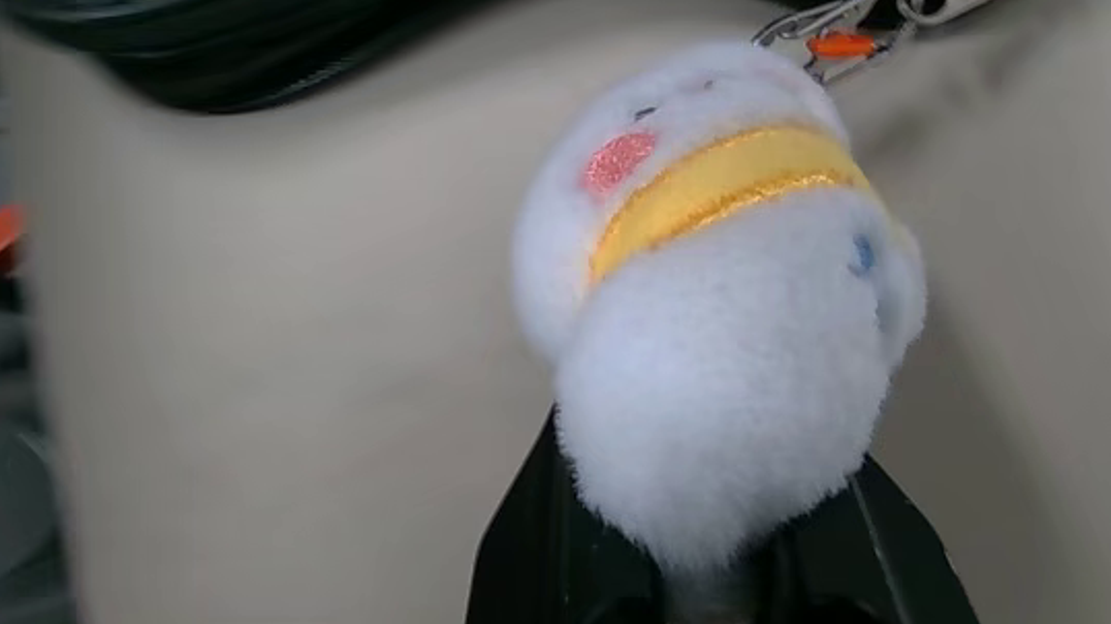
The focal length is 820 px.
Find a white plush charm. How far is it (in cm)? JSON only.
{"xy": [721, 288], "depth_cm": 6.4}
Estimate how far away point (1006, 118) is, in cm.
11.9
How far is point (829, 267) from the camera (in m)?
0.067
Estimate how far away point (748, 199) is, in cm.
7.1
